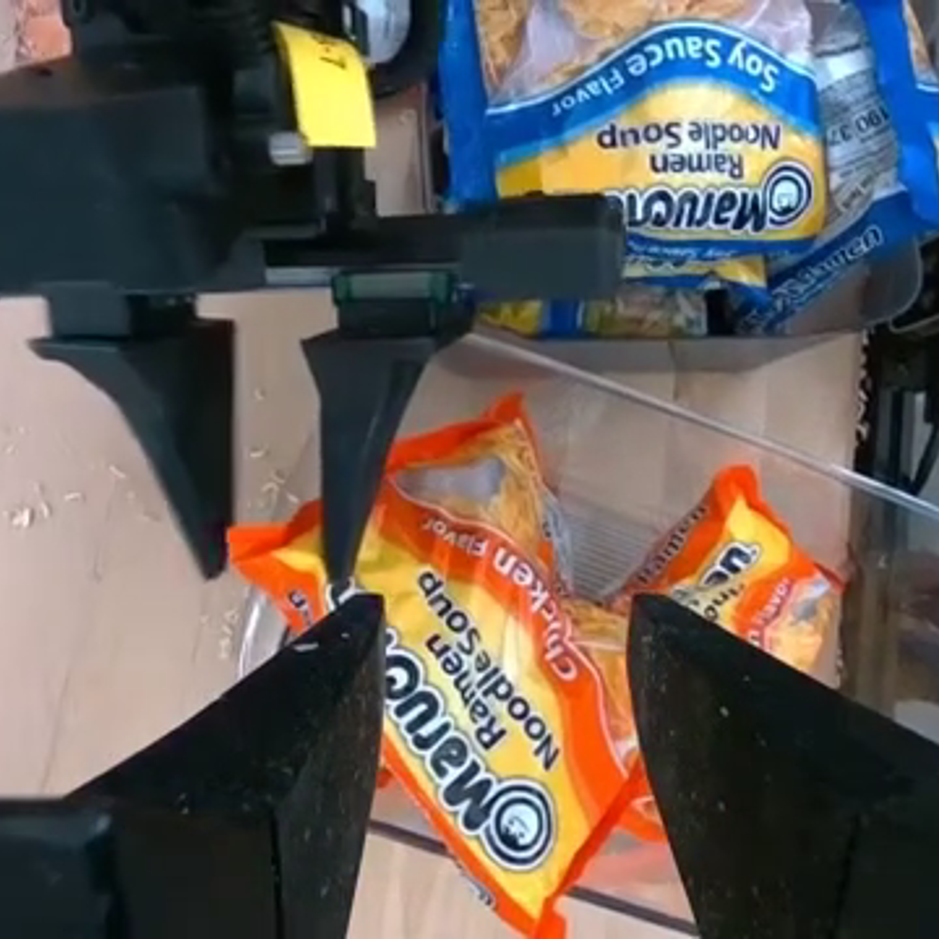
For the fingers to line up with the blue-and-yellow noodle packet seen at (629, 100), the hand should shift 5.4 centimeters right.
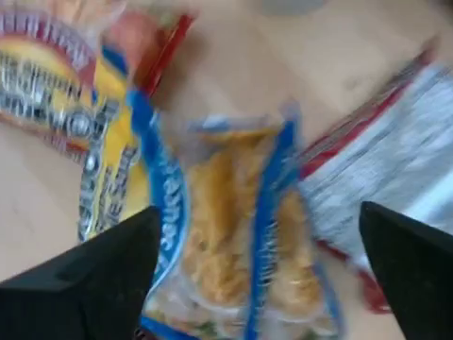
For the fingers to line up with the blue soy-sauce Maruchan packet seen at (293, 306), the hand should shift 2.3 centimeters right.
